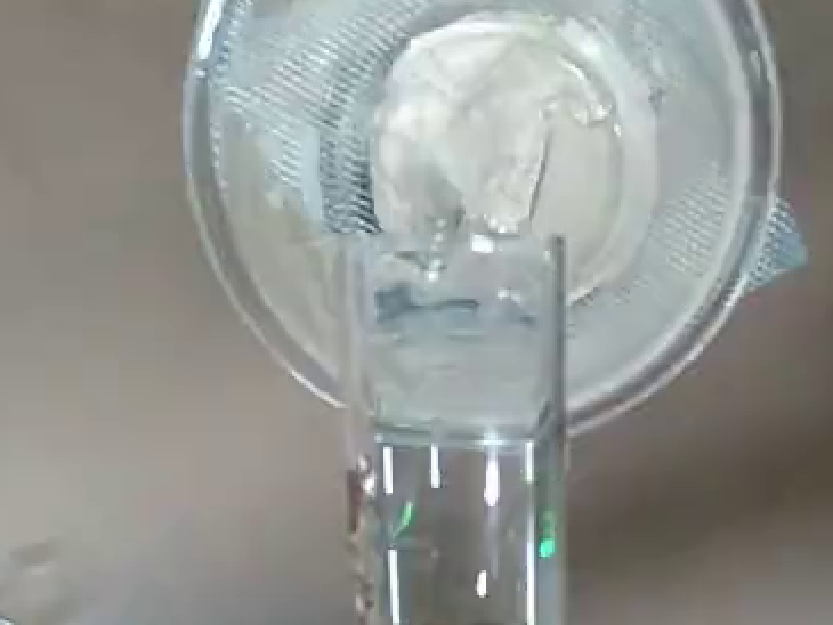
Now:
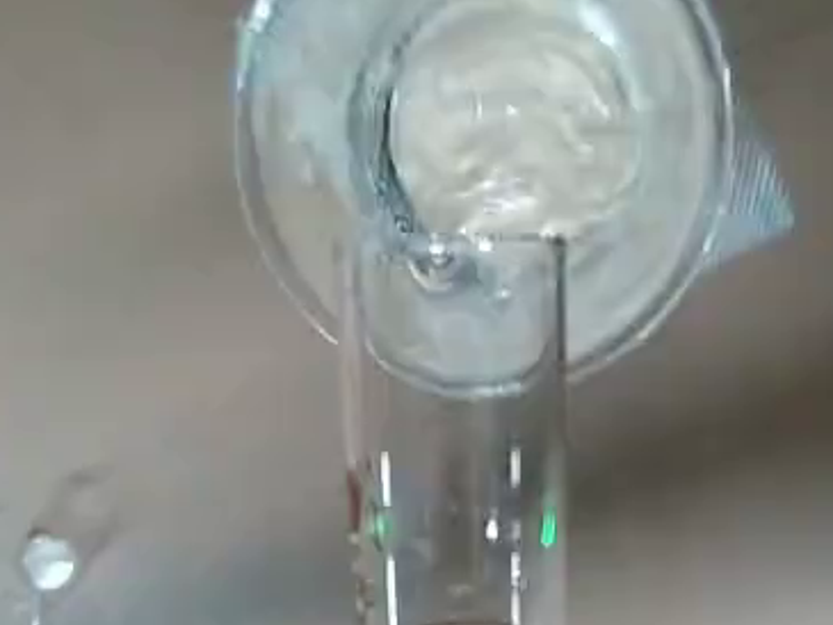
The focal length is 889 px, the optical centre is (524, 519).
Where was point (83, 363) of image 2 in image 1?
[34, 429]
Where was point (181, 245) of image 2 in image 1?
[142, 300]
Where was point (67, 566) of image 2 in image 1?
out of view
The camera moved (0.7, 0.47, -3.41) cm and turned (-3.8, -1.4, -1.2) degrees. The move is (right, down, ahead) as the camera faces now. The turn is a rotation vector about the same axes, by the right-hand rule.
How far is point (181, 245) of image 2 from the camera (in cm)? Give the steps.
In image 1: (142, 300)
Lens distortion: small
With the camera's turn undone = (142, 300) rotated by (3.8, 1.4, 1.2) degrees = (166, 231)
Shift in x = 166 - 181 = -15 px
Pixels from centre = 166 - 524 = -358 px
Depth = (focal length * move right - pixels from centre * move ahead) / shift = (889 * 0.7 - (-358) * (-3.41)) / (-15) = (622.3 - 1220.78) / (-15) = -598.48 / (-15) = 39.9 cm
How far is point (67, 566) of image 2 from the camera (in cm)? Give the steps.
In image 1: out of view, so can't triangulate
Depth: about 47.3 cm
